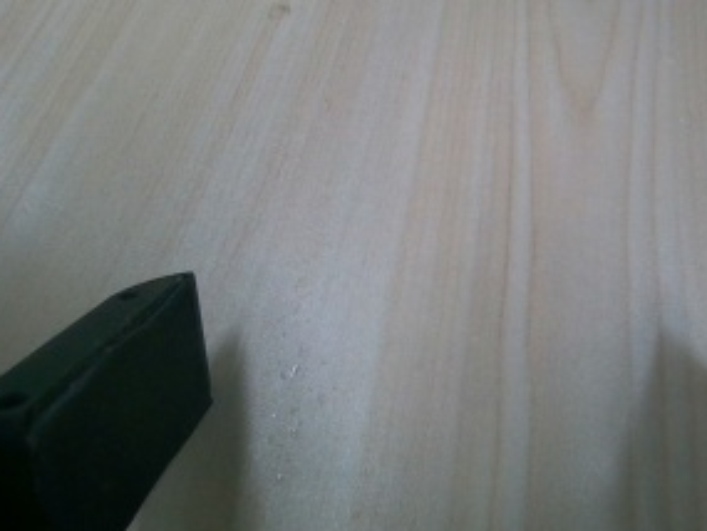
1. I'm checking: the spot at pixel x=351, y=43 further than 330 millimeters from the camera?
No.
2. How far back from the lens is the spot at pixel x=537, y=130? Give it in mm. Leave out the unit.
120
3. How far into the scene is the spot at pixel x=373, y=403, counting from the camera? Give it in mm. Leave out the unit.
97
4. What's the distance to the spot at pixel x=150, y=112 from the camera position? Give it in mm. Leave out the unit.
132
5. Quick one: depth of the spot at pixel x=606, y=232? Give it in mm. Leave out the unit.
107
